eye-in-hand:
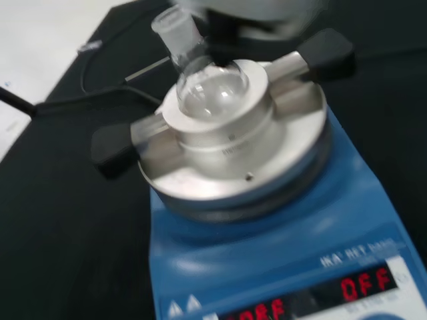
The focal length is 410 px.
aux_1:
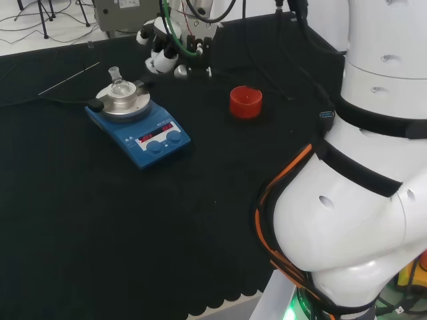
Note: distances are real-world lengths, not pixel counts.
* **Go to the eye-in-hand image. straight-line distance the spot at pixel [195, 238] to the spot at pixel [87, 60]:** 48.5 centimetres
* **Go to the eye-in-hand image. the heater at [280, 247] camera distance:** 27.0 centimetres
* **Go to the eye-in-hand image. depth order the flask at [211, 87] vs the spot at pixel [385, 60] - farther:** the spot at pixel [385, 60]
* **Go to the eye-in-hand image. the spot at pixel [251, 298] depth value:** 25.3 centimetres
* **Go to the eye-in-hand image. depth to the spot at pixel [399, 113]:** 36.6 centimetres
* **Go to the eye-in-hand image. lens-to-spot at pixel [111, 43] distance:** 69.3 centimetres
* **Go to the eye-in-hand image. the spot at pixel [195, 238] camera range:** 29.8 centimetres
